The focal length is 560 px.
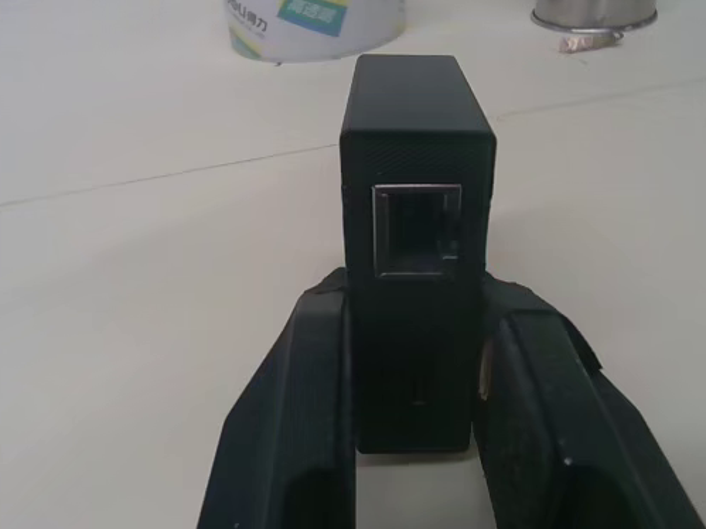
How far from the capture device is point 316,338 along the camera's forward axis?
0.070m

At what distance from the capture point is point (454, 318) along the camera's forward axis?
0.082 meters

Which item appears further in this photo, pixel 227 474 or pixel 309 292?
pixel 309 292

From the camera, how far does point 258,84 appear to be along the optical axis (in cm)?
26.1

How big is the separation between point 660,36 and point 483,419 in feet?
0.829

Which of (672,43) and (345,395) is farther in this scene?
(672,43)

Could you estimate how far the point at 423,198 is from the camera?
0.076 metres

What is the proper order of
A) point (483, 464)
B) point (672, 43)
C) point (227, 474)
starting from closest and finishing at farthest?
point (227, 474), point (483, 464), point (672, 43)

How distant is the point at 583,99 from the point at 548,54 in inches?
2.00

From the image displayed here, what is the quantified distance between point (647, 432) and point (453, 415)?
1.25 inches

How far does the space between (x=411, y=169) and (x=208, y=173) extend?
14.0 centimetres

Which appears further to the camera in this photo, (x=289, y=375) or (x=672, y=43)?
(x=672, y=43)

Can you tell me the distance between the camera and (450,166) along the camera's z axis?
7.4 centimetres

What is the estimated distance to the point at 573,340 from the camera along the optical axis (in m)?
0.073

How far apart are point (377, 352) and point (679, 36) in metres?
0.259

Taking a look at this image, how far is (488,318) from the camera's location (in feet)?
0.263

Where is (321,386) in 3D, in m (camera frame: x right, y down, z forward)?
(-0.004, 0.014, 0.065)

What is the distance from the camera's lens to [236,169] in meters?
0.201

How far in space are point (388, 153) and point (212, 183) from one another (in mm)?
132

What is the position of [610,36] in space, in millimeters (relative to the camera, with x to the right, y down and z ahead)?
(124, -110, 259)

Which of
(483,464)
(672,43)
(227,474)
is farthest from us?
(672,43)

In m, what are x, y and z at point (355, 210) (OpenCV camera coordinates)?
(0.000, -0.008, 0.077)

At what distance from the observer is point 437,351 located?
0.084 meters
